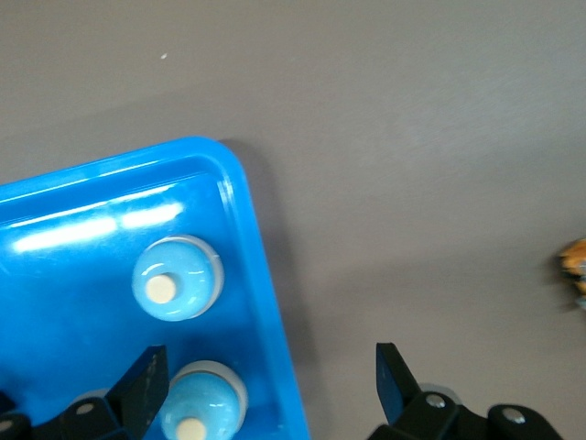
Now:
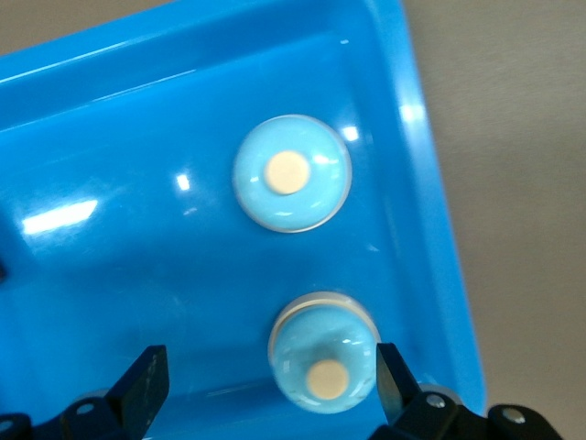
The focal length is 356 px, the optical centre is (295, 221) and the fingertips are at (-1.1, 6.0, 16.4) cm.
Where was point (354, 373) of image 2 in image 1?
[212, 426]
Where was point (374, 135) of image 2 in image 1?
[237, 243]
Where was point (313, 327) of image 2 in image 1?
[186, 391]
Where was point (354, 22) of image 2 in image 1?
[216, 170]
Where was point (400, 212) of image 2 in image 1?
[256, 304]
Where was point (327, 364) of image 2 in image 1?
[191, 419]
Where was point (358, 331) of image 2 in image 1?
[219, 394]
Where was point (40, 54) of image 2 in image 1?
out of view
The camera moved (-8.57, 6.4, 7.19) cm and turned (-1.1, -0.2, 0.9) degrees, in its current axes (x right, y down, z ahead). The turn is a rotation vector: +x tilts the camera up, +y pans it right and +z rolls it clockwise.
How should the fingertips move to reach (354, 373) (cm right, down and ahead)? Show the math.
In image 1: (212, 426)
Lens distortion: small
With the camera's turn undone = (212, 426) rotated by (1.1, 0.2, -0.9) degrees = (217, 418)
Parallax in x = 217 − 354 = -137 px
Pixels from centre = 217 − 295 = -78 px
Depth = (focal length × move right − pixels from centre × move ahead) ÷ parallax = (356 × (-8.57) − (-78) × 7.19) ÷ (-137) = (-3050.92 − (-560.82)) ÷ (-137) = -2490.1 ÷ (-137) = 18.2 cm
Right of the camera = (x − centre x) × depth ÷ focal length = (354 − 295) × 18.2 ÷ 356 = 3.0 cm
Down from the camera = (y − centre y) × depth ÷ focal length = (373 − 221) × 18.2 ÷ 356 = 7.8 cm
From the fingertips = (right, down, depth) − fingertips = (3.0, 7.8, 18.2) − (-1.1, 6.0, 16.4) = (4.1, 1.8, 1.8) cm
Is that point where the fingertips would close? no
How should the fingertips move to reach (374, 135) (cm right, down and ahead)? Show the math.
In image 1: (237, 243)
Lens distortion: small
With the camera's turn undone = (237, 243) rotated by (1.1, 0.2, -0.9) degrees = (239, 237)
Parallax in x = 239 − 374 = -135 px
Pixels from centre = 239 − 295 = -56 px
Depth = (focal length × move right − pixels from centre × move ahead) ÷ parallax = (356 × (-8.57) − (-56) × 7.19) ÷ (-135) = (-3050.92 − (-402.64)) ÷ (-135) = -2648.28 ÷ (-135) = 19.6 cm
Right of the camera = (x − centre x) × depth ÷ focal length = (374 − 295) × 19.6 ÷ 356 = 4.3 cm
Down from the camera = (y − centre y) × depth ÷ focal length = (135 − 221) × 19.6 ÷ 356 = -4.7 cm
From the fingertips = (right, down, depth) − fingertips = (4.3, -4.7, 19.6) − (-1.1, 6.0, 16.4) = (5.4, -10.7, 3.2) cm
Is that point where the fingertips would close? no
